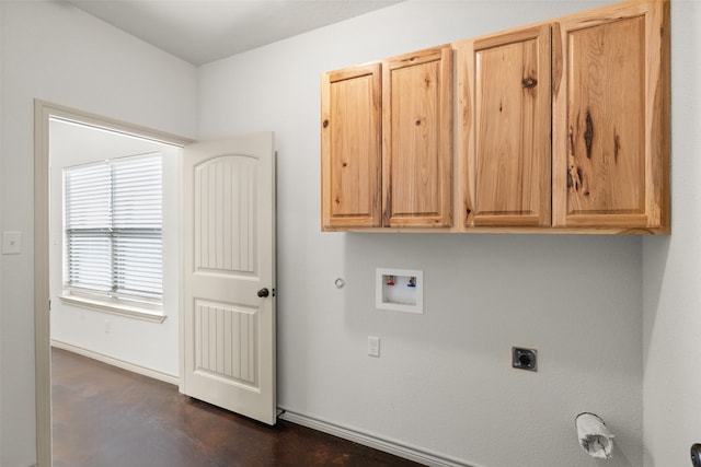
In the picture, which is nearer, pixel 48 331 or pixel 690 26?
pixel 690 26

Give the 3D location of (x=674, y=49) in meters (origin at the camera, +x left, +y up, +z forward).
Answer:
(-1.14, 0.65, 1.18)

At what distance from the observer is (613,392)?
1.59 meters

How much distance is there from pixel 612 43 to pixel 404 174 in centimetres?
94

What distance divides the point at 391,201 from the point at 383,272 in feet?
1.88

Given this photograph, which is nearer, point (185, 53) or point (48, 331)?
point (48, 331)

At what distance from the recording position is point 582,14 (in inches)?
52.3

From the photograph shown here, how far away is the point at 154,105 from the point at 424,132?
2.11 metres

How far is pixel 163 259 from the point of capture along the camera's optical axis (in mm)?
3178

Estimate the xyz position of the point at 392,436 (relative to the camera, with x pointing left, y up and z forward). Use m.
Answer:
(-0.26, -1.28, 2.10)

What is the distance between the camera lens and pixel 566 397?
168 cm

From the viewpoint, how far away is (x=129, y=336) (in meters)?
3.39

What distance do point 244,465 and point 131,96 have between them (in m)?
2.57

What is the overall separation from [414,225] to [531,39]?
0.93 meters

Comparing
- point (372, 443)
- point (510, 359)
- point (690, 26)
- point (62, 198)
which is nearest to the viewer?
point (690, 26)

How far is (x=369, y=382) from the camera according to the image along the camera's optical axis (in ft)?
7.16

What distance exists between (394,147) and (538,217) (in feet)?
2.45

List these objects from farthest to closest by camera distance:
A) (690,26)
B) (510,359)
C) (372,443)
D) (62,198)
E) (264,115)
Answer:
(62,198), (264,115), (372,443), (510,359), (690,26)

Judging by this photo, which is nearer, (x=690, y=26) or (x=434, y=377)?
(x=690, y=26)

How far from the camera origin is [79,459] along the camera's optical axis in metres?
2.05

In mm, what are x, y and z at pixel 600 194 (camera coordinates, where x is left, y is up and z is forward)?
(-970, 153, 1303)

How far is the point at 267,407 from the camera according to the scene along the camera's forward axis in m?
2.41

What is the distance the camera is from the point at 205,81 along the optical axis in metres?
2.86
